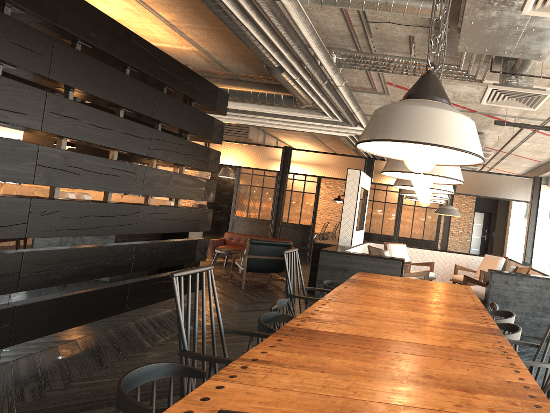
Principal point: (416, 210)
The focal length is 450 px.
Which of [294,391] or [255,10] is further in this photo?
[255,10]

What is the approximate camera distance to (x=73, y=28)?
3364 millimetres

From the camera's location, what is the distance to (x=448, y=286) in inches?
169

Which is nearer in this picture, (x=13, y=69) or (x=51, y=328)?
(x=13, y=69)

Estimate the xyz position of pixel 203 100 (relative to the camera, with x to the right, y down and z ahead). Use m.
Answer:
(-2.55, -1.32, 5.33)

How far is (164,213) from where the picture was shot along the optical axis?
484 cm

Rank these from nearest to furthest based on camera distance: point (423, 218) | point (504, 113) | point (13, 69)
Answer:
point (13, 69), point (504, 113), point (423, 218)

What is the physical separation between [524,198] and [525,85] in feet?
20.5

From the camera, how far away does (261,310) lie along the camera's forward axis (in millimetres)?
5747

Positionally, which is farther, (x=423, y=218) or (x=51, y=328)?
(x=423, y=218)

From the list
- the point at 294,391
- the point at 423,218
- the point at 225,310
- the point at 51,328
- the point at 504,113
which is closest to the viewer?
the point at 294,391

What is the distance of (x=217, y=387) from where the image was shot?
1379 millimetres

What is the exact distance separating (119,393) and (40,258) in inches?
106

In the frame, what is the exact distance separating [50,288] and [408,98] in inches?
150

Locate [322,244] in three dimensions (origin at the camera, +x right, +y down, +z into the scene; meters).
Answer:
(-1.56, 0.55, 7.42)

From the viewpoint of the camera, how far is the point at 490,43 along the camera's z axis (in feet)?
11.8

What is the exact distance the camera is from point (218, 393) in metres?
1.34

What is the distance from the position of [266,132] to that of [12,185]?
24.1 feet

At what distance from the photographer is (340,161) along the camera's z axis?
10496 millimetres

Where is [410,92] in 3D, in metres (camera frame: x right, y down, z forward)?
(-0.02, -0.32, 1.20)

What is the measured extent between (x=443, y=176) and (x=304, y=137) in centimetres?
998

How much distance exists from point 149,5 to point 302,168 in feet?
20.8

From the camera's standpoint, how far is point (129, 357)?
11.8ft
